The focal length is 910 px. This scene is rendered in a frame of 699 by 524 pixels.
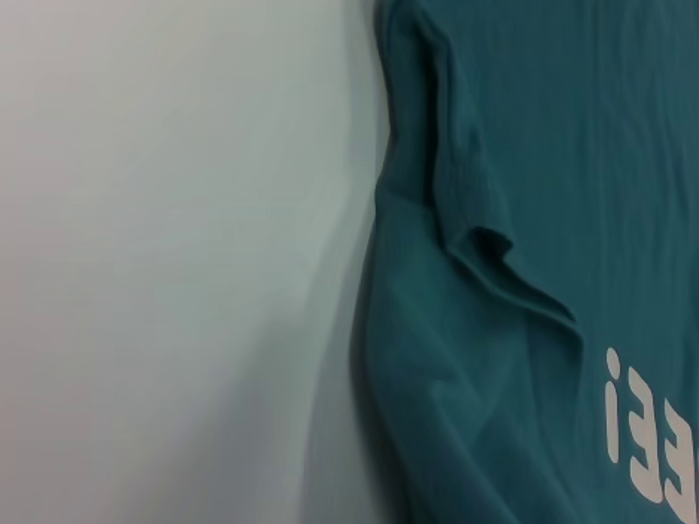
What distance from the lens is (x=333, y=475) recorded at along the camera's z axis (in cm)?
21.2

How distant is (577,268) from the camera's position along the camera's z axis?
36.3 cm

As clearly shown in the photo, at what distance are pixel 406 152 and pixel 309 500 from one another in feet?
0.346

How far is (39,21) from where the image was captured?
0.175m

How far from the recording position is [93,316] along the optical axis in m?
0.168

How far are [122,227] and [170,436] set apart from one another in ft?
0.136

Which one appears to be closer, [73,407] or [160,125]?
[73,407]

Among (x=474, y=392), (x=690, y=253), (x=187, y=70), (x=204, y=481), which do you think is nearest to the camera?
(x=204, y=481)

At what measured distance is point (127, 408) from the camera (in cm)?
16.9

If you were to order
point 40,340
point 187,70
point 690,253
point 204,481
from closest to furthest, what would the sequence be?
point 40,340 → point 204,481 → point 187,70 → point 690,253

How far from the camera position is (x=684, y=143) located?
1.798 ft

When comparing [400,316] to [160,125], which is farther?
[400,316]

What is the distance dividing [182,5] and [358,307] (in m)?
0.085

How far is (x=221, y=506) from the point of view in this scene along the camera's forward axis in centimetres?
18.2

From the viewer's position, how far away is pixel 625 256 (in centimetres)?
41.2

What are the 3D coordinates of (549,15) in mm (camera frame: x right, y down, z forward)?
(89, -110, 405)

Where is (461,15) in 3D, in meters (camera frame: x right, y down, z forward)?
(0.040, -0.088, 0.325)

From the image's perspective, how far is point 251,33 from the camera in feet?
0.743

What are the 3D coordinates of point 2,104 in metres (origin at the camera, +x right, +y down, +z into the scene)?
(-0.061, -0.028, 0.163)

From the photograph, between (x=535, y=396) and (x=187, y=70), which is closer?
(x=187, y=70)

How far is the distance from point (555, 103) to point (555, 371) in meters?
0.135

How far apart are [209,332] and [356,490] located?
0.189ft
